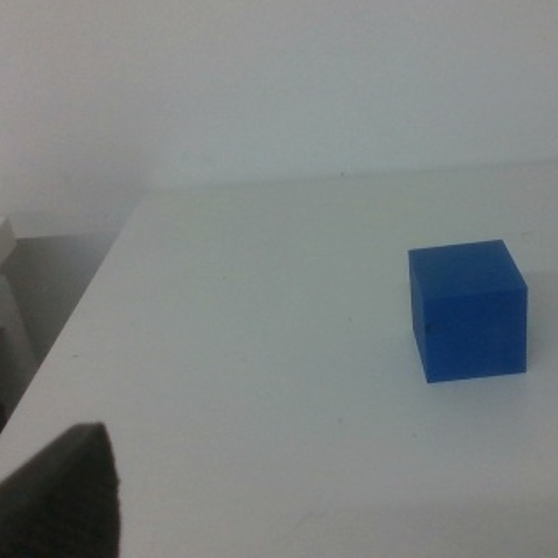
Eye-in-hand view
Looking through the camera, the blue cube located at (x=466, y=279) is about 38.3 centimetres away.
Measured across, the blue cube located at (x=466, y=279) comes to 5.4 centimetres.
